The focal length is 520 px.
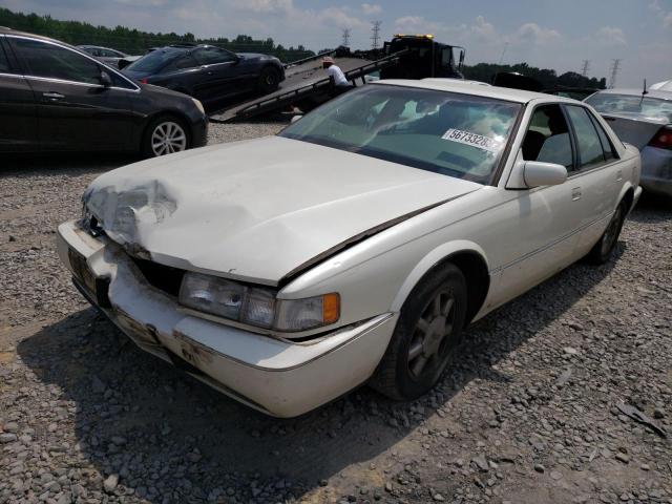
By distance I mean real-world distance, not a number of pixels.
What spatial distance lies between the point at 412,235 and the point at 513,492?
1.11 metres

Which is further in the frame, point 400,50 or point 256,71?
point 400,50

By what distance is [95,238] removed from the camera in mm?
2533

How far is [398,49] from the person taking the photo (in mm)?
14000

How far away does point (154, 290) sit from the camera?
2.19 metres

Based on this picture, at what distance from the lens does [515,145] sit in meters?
2.90

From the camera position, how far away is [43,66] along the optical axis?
5.93 meters

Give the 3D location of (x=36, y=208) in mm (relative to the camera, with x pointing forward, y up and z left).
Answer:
(4859, 403, 2776)

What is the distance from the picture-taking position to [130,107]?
6.42 metres

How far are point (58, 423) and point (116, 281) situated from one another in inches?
25.1

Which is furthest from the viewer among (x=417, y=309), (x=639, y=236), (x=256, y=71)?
(x=256, y=71)

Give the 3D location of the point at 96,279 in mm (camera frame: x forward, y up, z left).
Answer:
(2293, -122, 1048)

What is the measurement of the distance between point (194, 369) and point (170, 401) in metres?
0.48

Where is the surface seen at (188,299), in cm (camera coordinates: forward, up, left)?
(200, -18, 56)

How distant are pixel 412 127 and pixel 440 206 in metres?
0.91

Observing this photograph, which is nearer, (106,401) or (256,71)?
(106,401)

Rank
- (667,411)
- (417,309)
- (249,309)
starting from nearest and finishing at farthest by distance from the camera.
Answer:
(249,309)
(417,309)
(667,411)

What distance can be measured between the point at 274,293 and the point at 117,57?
79.9 feet

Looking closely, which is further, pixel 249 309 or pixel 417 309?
pixel 417 309

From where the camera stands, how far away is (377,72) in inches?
523

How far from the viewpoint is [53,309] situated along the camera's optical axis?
3117mm

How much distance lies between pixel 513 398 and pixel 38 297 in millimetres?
2835

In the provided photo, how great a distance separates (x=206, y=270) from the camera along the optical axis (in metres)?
1.95
